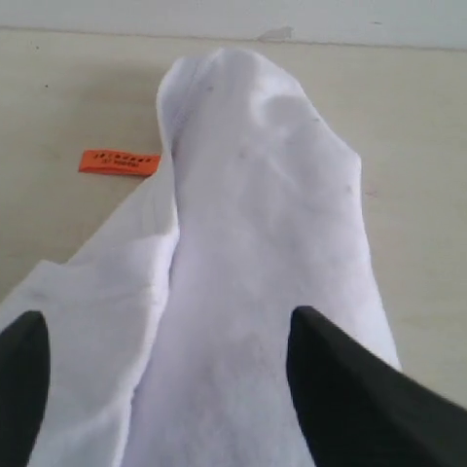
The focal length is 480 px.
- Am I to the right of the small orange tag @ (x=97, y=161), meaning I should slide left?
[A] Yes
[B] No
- A
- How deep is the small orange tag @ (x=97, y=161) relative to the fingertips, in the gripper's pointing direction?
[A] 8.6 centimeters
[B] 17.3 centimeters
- B
